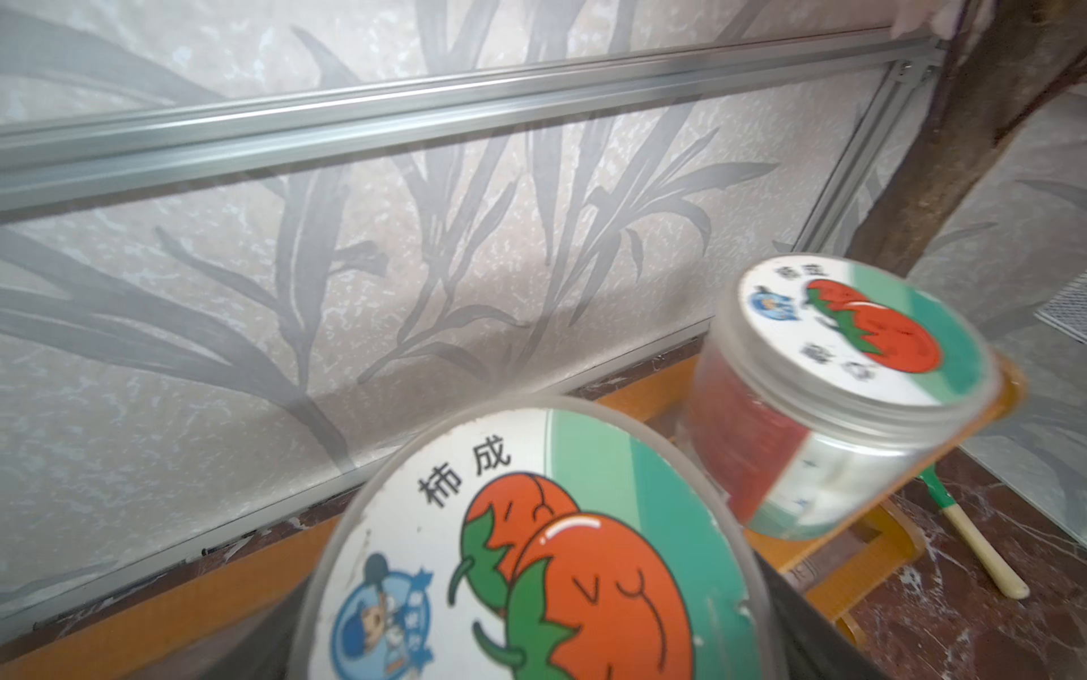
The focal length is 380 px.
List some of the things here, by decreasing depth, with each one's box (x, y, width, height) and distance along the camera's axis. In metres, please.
- silver metal frame: [792, 39, 152, 213], 0.495 m
- silver metal frame: [0, 29, 933, 185], 0.391 m

